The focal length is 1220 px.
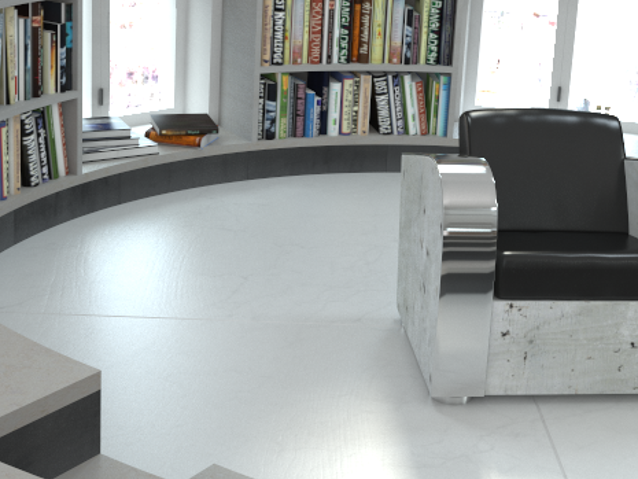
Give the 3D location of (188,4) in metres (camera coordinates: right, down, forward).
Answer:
(-0.60, -1.08, 5.55)

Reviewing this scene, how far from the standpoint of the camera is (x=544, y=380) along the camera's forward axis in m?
3.42

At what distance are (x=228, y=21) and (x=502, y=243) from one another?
7.82 ft

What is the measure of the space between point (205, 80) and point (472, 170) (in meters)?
2.49

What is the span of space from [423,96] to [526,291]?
2.38m

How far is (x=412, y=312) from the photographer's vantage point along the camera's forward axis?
3706 millimetres

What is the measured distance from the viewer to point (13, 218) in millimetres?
4455

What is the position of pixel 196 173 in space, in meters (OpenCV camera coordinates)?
(-0.52, -0.29, 5.25)

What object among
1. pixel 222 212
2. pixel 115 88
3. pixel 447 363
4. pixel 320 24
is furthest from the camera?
pixel 115 88

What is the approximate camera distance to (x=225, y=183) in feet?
17.6

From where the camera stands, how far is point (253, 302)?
4079 mm

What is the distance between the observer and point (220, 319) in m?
3.94

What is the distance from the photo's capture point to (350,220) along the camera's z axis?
4951 mm

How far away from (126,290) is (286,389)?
2.90 feet

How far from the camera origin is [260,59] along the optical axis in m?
5.26

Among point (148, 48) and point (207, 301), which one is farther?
point (148, 48)

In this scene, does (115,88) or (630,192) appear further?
(115,88)

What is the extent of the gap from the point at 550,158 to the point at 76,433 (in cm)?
193

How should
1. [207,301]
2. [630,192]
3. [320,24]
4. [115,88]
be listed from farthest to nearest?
[115,88] → [320,24] → [207,301] → [630,192]

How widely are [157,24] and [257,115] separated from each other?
69.4 feet

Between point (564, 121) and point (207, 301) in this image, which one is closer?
point (564, 121)

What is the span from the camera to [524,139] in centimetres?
375

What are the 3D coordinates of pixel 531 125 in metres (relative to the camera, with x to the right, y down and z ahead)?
(0.67, -0.36, 3.77)
